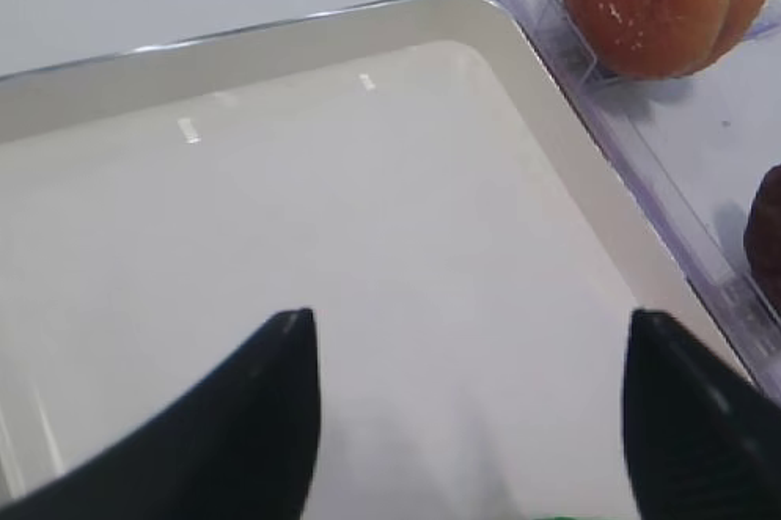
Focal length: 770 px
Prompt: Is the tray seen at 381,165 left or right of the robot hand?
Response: left

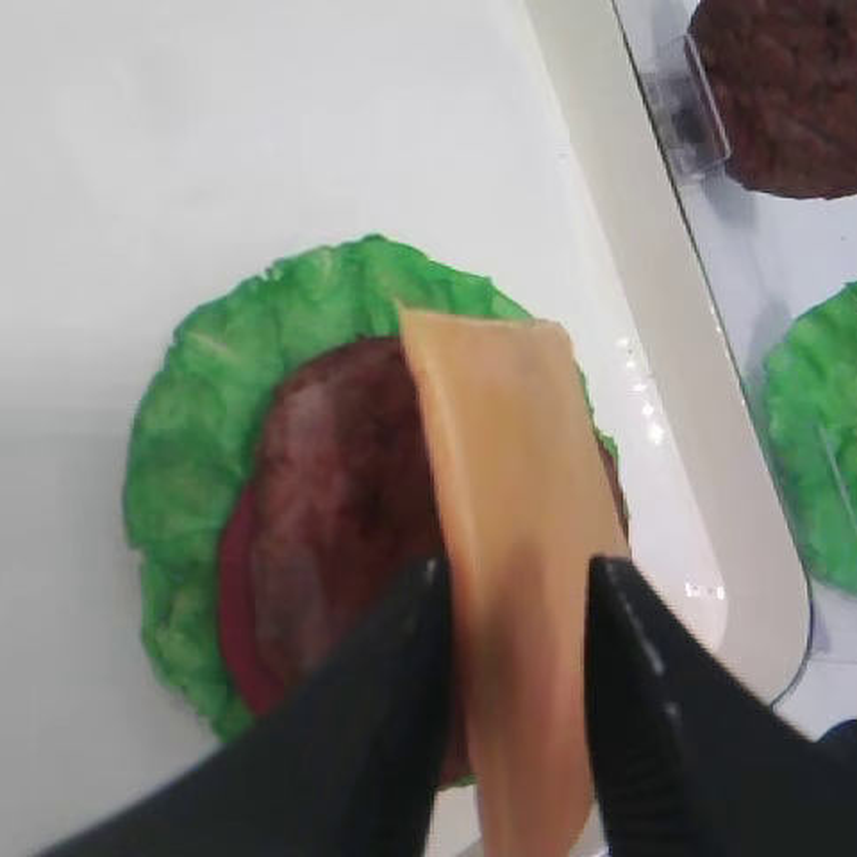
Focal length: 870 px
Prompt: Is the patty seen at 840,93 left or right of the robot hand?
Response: right

